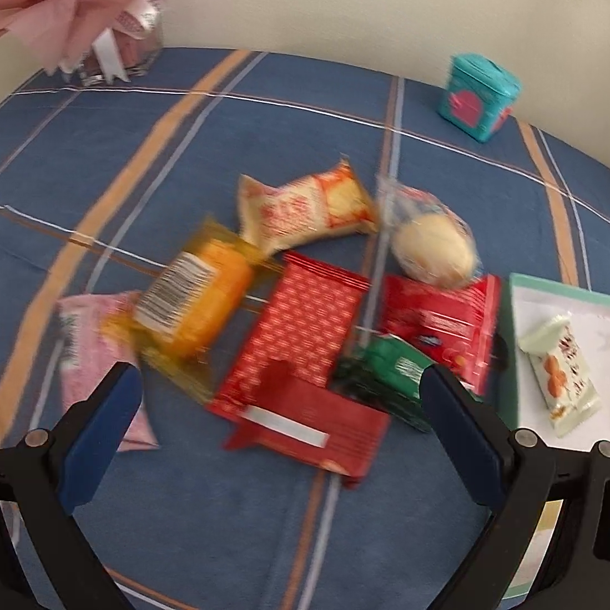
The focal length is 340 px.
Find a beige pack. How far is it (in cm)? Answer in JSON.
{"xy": [308, 211], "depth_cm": 22.7}
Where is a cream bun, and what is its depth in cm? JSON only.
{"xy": [433, 252], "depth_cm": 18.8}
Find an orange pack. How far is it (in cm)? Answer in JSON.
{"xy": [197, 305], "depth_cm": 17.4}
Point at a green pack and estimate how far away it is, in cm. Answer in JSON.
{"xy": [391, 377], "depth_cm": 15.8}
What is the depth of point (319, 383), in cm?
19.1
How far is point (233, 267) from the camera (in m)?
0.19
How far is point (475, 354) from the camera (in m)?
0.17
